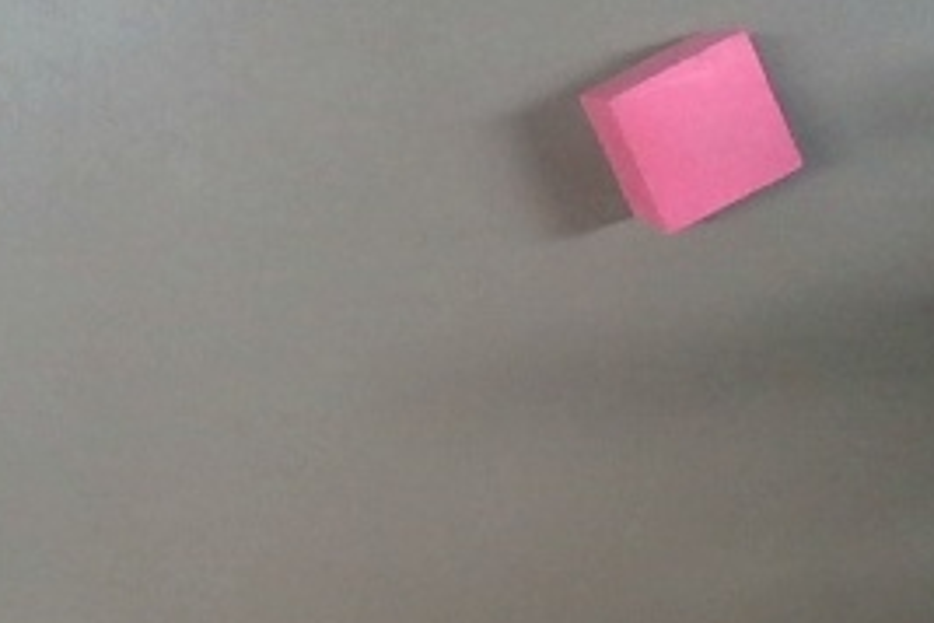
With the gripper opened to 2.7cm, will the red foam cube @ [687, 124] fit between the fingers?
nope
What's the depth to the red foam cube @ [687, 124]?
52.6cm
